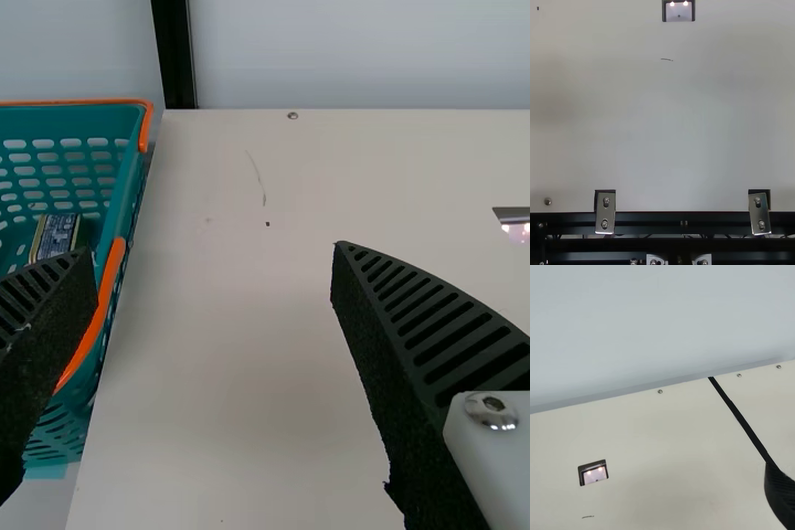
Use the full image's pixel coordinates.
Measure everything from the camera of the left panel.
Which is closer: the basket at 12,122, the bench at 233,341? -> Should be the bench.
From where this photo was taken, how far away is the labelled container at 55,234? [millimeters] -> It's about 522mm away.
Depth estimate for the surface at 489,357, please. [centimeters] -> 8.6cm from the camera.
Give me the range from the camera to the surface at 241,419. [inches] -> Around 11.7in.
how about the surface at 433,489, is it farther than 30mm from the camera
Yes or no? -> yes
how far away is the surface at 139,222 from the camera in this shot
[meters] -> It's about 0.415m away.
